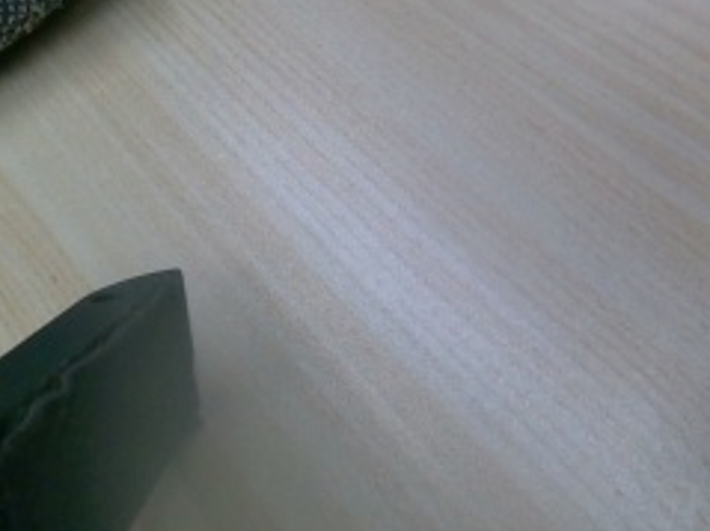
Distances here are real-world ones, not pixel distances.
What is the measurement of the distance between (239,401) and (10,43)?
0.279ft

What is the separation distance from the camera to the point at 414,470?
0.313ft

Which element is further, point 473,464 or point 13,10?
point 13,10

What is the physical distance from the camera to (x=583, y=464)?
91mm

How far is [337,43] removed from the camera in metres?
0.13

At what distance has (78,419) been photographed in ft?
0.21

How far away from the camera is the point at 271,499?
0.318ft

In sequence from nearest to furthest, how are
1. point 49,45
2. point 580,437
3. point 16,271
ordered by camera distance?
point 580,437
point 16,271
point 49,45

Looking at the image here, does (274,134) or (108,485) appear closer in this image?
(108,485)

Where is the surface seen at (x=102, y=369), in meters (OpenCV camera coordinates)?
(-0.025, 0.010, 0.068)

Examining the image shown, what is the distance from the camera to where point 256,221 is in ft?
0.38

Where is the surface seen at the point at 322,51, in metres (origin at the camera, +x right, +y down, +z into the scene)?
(-0.006, -0.043, 0.131)

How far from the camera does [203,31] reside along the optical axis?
13.8 cm

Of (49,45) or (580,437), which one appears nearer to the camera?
(580,437)

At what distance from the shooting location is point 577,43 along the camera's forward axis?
12.4cm

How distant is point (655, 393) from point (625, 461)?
12mm

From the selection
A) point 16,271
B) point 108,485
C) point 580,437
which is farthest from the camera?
point 16,271

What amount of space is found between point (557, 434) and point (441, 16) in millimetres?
87

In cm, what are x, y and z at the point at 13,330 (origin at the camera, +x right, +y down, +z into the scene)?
(-5.5, 1.1, 11.5)

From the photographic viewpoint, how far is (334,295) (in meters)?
0.11

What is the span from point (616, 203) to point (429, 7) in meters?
0.06

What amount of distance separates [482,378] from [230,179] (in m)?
0.06

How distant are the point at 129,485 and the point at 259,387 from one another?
0.104 feet
